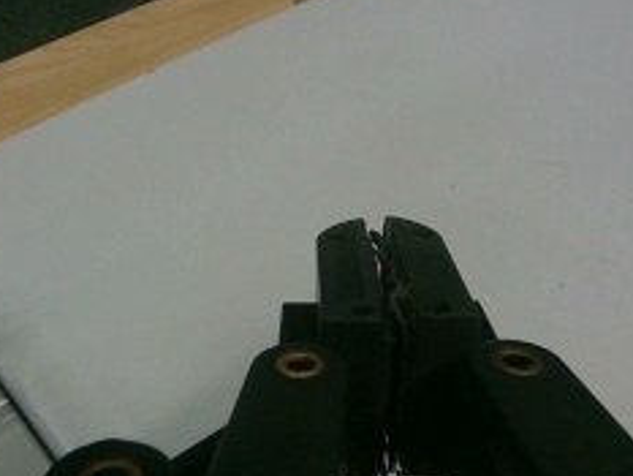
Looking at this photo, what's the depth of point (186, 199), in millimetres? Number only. 276
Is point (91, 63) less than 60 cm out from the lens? Yes.
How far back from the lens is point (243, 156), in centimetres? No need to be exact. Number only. 29
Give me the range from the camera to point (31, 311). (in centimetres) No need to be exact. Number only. 24
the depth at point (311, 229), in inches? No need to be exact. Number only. 10
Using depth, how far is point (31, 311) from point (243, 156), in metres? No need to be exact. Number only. 0.12
